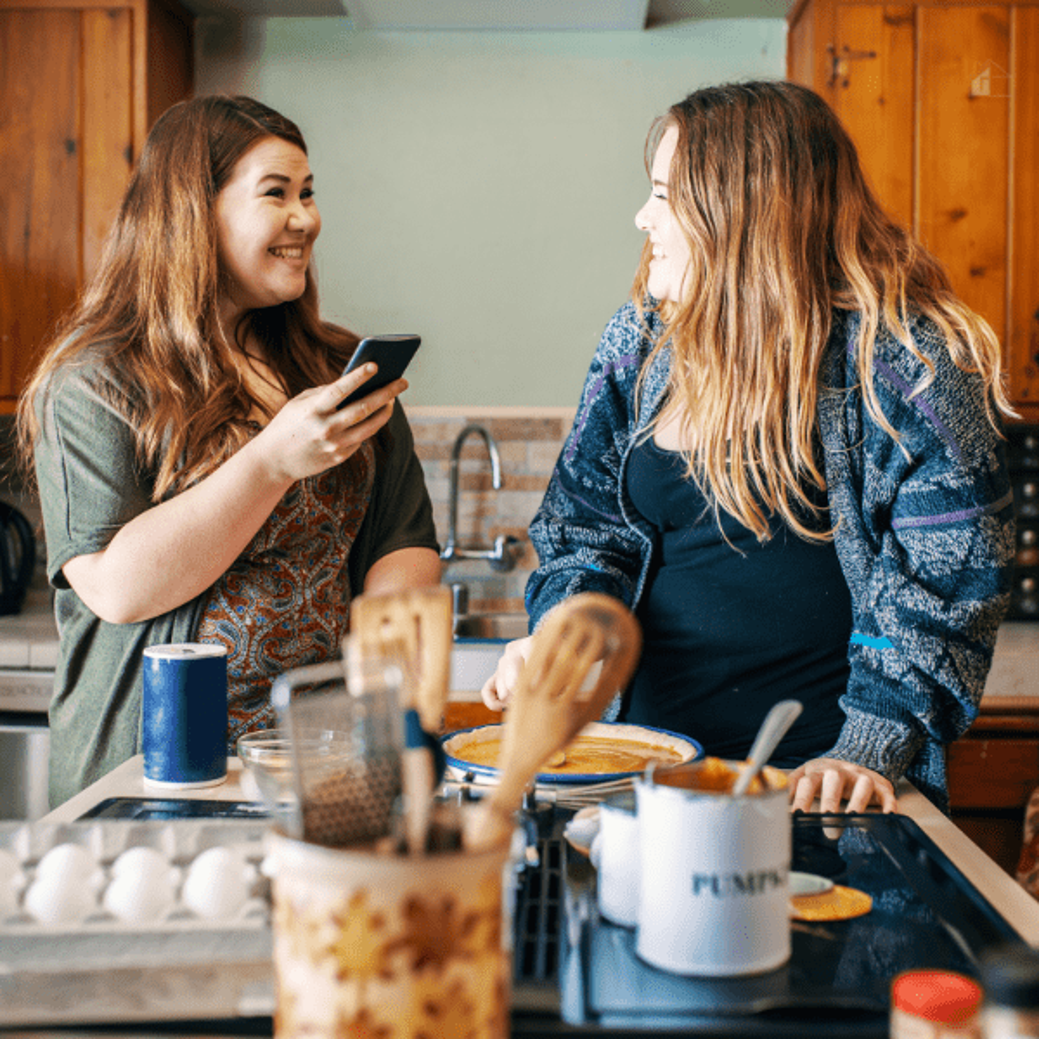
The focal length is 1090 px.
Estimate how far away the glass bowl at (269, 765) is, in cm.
98.8
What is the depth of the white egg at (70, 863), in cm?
60.7
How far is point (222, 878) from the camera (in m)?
0.595
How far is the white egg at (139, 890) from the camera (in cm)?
59.4
